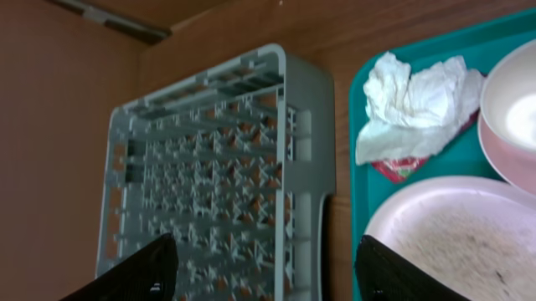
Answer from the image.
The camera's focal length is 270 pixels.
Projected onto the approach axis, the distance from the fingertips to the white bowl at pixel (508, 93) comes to 0.139 m.
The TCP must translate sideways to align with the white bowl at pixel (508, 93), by 0.189 m right.
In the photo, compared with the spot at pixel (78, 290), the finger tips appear higher.
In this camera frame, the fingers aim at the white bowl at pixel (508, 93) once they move up.
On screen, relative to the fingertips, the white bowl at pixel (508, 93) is higher.
